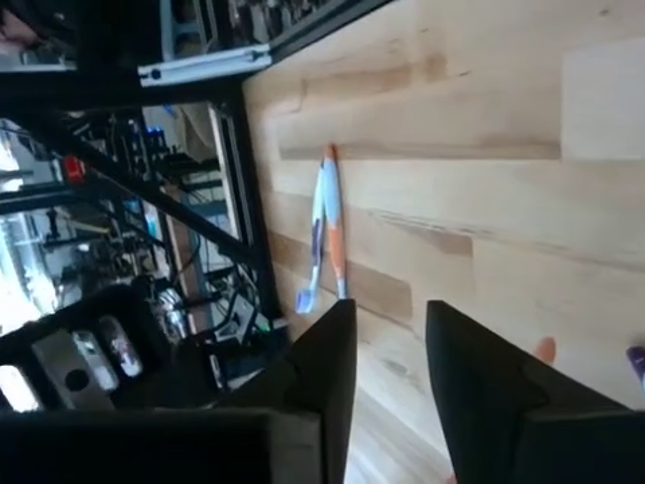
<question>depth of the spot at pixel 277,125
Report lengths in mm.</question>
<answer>468 millimeters</answer>
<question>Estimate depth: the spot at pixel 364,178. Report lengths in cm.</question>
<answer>33.3 centimeters</answer>
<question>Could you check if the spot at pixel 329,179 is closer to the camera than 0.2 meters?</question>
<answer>No</answer>
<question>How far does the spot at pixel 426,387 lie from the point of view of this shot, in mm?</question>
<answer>321 millimeters</answer>
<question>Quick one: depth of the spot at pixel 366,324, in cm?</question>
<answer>38.9 centimeters</answer>
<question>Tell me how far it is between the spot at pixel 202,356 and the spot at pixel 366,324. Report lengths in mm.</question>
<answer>292 millimeters</answer>
